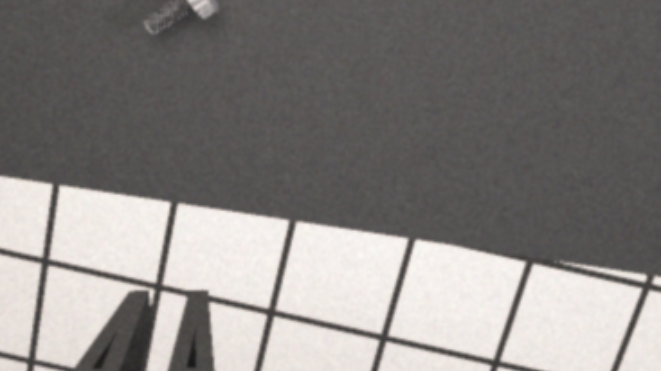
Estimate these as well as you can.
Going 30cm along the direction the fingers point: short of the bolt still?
no

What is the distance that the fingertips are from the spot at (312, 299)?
approximately 18.7cm

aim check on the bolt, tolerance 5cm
yes

